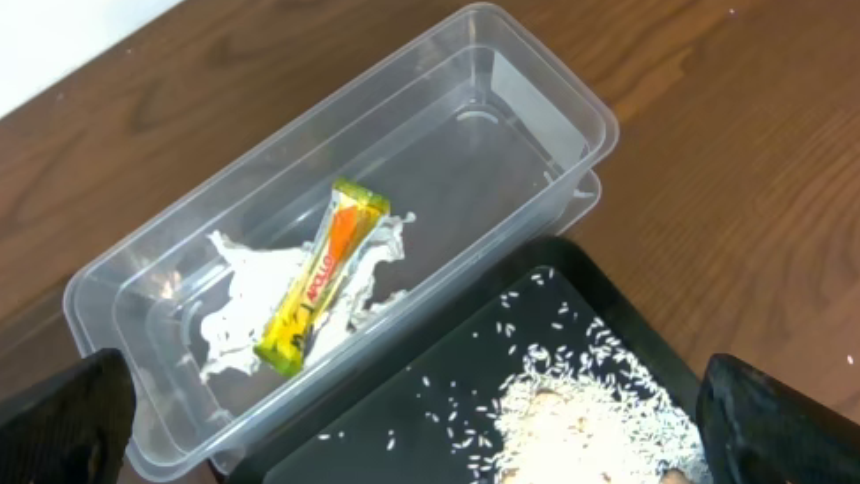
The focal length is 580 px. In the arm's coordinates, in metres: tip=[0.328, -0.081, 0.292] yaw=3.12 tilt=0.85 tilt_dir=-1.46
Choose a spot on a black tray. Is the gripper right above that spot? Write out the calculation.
Black tray: at (332, 472)
Spot straight below the gripper: (480, 435)
Error right in the image ≈ -0.095 m
Error up in the image ≈ -0.023 m
Image right, in the arm's axes = (cos(yaw), sin(yaw)) = (cos(3.12), sin(3.12)) = (-1.000, 0.022)
Image up, in the arm's axes = (-sin(yaw), cos(yaw)) = (-0.022, -1.000)
Move = error right * image right + error up * image up = -0.095 * (-1.000, 0.022) + (-0.023) * (-0.022, -1.000) = (0.096, 0.021) m
New position = tip + move = (0.328, -0.081) + (0.096, 0.021) = (0.424, -0.060) m
Distance to move = sqrt(0.096^2 + 0.021^2) = 0.098 m
Lined up (within 0.02 m)? 0.098 >= 0.02, so no
